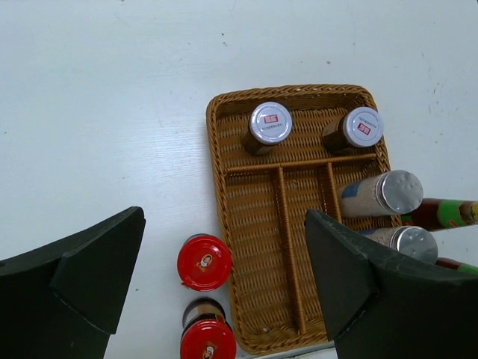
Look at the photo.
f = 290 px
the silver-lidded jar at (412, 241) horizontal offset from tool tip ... Right by 0.231 m
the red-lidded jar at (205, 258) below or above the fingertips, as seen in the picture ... Below
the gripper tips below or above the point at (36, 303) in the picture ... Above
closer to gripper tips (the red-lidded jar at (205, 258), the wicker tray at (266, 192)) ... The red-lidded jar
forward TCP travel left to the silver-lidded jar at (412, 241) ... 0.095 m
